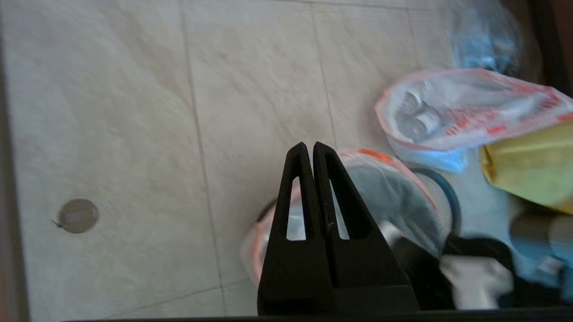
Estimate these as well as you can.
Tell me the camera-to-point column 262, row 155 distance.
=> ~63.6 centimeters.
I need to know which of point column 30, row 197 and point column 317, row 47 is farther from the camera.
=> Point column 317, row 47.
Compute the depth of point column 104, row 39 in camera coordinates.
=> ~56.5 centimeters.
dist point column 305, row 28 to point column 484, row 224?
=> ~71.6 centimeters.
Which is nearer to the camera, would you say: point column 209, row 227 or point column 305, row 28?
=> Point column 209, row 227.
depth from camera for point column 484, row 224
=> ~80.0 centimeters.
